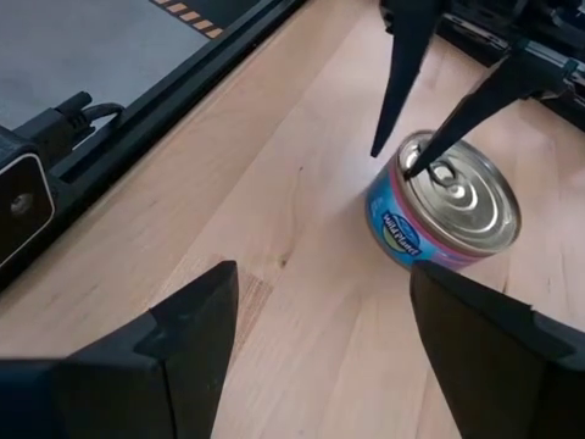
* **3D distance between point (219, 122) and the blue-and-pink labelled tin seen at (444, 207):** 14.3cm
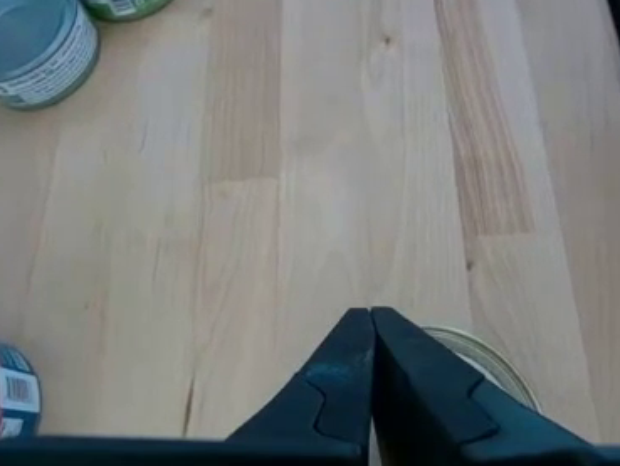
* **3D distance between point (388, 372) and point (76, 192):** 28.0cm
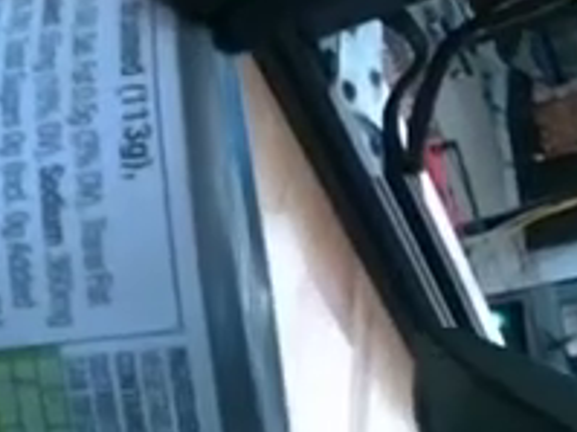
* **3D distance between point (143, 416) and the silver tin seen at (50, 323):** 1.1cm
